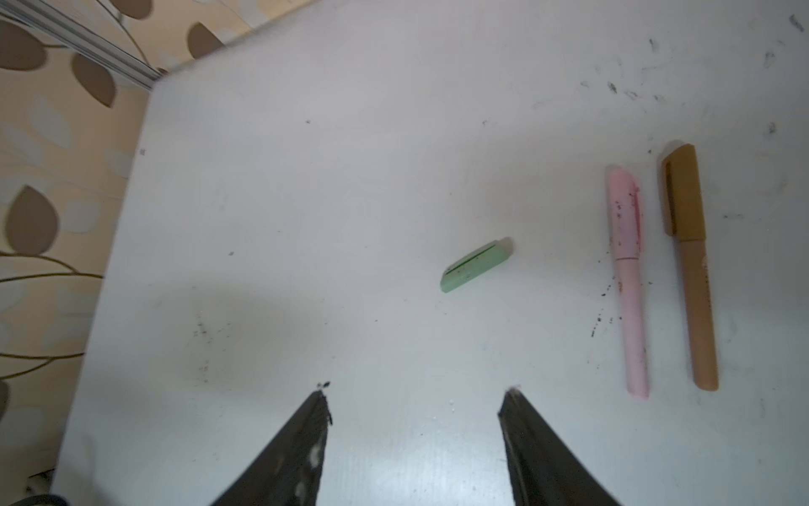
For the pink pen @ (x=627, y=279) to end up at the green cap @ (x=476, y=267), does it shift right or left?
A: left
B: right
A
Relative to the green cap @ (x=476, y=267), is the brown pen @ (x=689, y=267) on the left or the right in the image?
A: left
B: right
B
